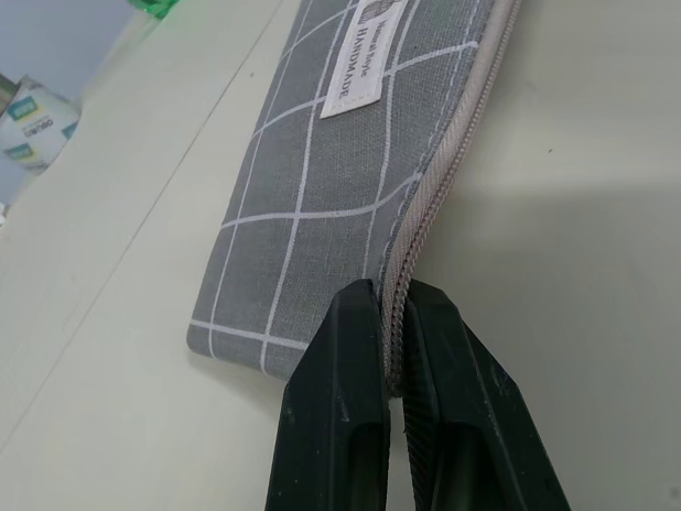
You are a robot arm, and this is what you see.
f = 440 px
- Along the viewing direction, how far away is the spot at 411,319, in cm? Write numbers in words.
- eight centimetres
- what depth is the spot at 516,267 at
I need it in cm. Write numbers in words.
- ten centimetres
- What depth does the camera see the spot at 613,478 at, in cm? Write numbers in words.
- eight centimetres
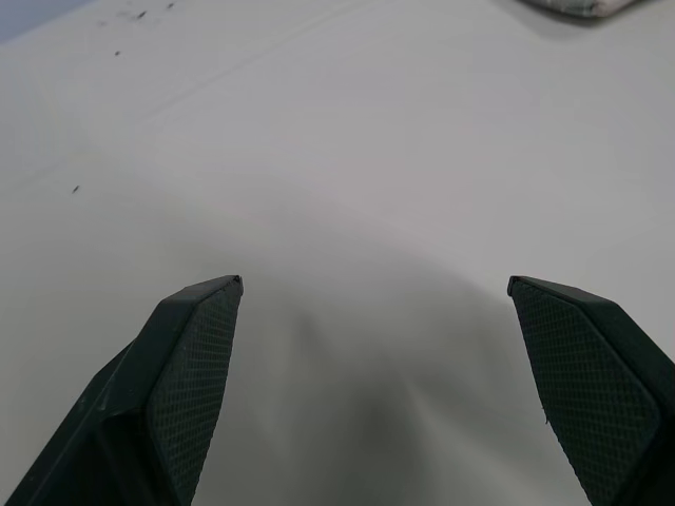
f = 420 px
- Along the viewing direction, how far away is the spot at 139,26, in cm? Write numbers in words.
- thirty-eight centimetres
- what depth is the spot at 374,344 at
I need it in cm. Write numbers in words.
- twelve centimetres
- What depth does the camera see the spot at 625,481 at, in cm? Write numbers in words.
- six centimetres
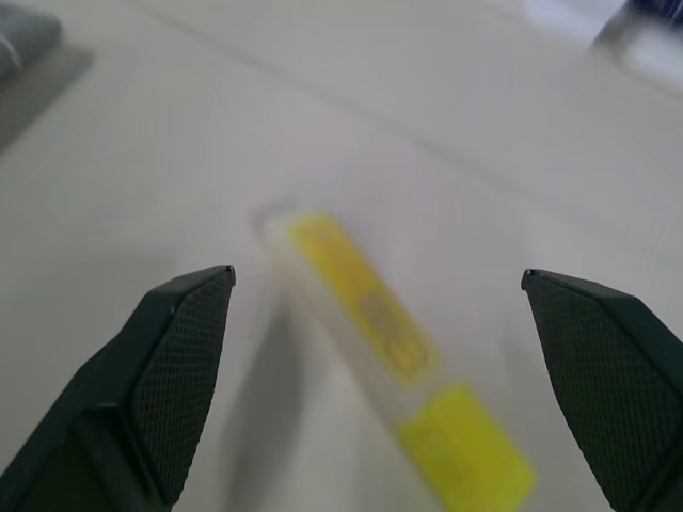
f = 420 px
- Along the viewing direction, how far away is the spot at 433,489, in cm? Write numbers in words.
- twelve centimetres
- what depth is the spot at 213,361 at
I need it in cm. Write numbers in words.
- nine centimetres
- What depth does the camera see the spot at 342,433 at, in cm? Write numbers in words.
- twelve centimetres
